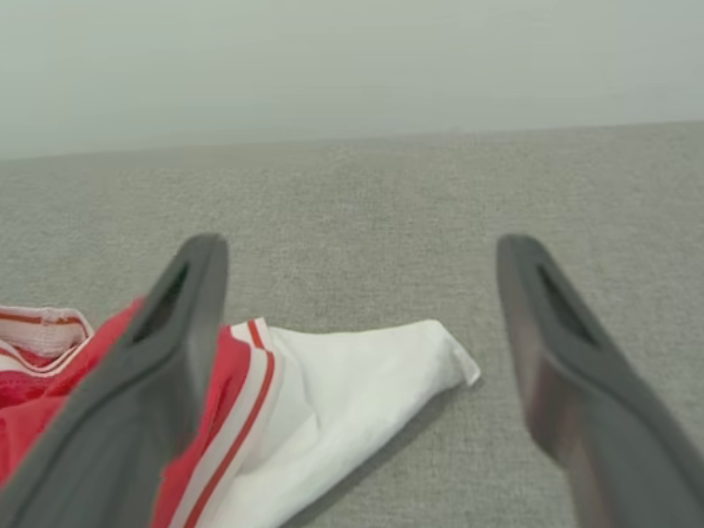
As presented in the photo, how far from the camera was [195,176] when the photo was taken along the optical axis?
1.531ft

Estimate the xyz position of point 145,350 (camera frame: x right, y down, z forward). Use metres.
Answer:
(-0.025, 0.010, 0.084)

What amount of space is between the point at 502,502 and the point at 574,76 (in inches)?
19.07

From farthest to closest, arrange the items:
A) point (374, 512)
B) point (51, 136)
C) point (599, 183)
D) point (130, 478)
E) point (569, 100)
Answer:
point (51, 136) → point (569, 100) → point (599, 183) → point (374, 512) → point (130, 478)

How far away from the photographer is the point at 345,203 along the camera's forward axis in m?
0.411

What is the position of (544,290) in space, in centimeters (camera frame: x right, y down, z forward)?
(2.6, 0.3, 9.3)

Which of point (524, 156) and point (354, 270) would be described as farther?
point (524, 156)

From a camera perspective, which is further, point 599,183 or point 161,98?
point 161,98

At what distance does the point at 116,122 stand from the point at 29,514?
702 mm

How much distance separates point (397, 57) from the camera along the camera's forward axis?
24.81 inches

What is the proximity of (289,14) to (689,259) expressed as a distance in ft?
1.402

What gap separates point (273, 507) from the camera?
0.808 ft

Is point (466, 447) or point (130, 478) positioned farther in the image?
point (466, 447)

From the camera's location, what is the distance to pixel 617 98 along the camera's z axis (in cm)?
63.3

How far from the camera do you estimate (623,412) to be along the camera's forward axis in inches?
2.97

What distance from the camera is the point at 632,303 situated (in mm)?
316

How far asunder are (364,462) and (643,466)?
20.5 centimetres

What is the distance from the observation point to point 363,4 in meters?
0.603

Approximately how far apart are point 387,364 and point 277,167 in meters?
0.225

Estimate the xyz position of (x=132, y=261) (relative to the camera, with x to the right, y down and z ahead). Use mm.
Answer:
(-125, -2, 385)

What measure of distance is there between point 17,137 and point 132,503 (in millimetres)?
765

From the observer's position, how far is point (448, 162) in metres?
0.442

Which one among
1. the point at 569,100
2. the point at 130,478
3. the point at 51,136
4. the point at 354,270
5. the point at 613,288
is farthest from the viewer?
the point at 51,136
